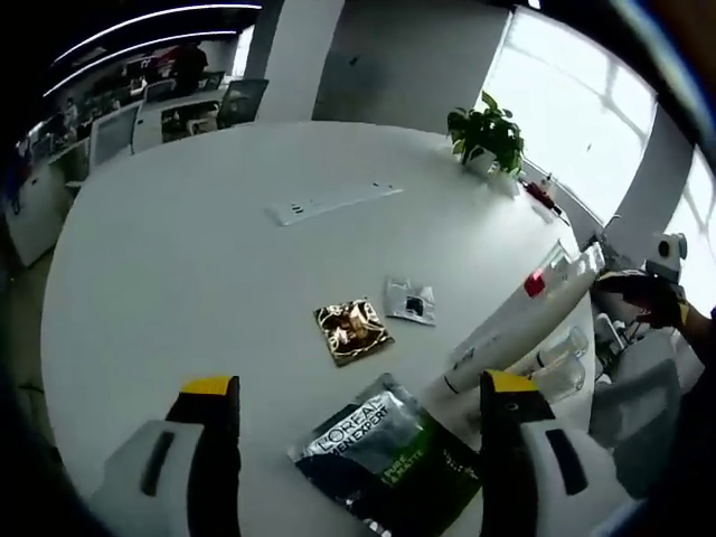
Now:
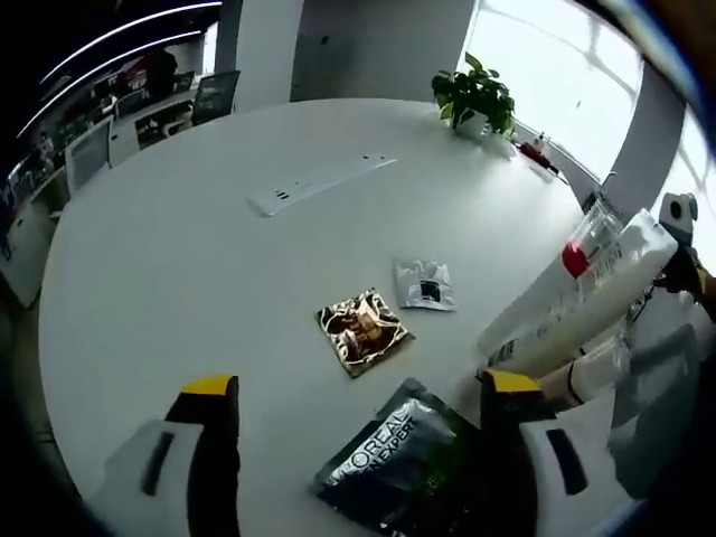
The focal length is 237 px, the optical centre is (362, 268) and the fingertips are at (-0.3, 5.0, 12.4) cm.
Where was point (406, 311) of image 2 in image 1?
[391, 319]
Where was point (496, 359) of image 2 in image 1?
[461, 363]
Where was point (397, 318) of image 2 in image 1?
[382, 324]
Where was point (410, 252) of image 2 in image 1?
[402, 272]
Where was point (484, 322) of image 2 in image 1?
[460, 340]
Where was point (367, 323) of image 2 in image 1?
[357, 325]
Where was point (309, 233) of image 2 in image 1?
[317, 245]
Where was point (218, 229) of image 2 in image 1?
[236, 230]
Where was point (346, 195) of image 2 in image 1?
[353, 216]
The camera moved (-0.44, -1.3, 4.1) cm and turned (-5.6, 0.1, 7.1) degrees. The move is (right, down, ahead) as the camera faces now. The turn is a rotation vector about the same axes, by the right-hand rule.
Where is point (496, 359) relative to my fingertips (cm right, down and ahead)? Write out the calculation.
Same point in image 1: (461, 363)
Lens distortion: too large to triangulate
Depth: about 13.2 cm
Right of the camera: about 9.0 cm
Down from the camera: about 6.1 cm
Offset = (right, down, depth) - fingertips = (9.0, 6.1, 13.2) - (-0.3, 5.0, 12.4) = (9.3, 1.1, 0.8) cm
Between the fingers? no
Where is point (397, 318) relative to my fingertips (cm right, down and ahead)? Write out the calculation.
Same point in image 1: (382, 324)
Lens distortion: small
With the camera's turn undone = (382, 324) rotated by (5.6, -0.1, -7.1) degrees = (386, 297)
Disparity in y = 297 - 318 = -21 px
Pixels from centre = 297 - 268 = 29 px
Depth = (focal length * move down - pixels from centre * move ahead) / disparity = (237 * (-1.3) - 29 * 4.1) / (-21) = (-308.1 - 118.9) / (-21) = -427 / (-21) = 20.3 cm
Right of the camera: about 3.1 cm
Down from the camera: about 4.4 cm
Offset = (right, down, depth) - fingertips = (3.1, 4.4, 20.3) - (-0.3, 5.0, 12.4) = (3.4, -0.6, 7.9) cm
Between the fingers? no
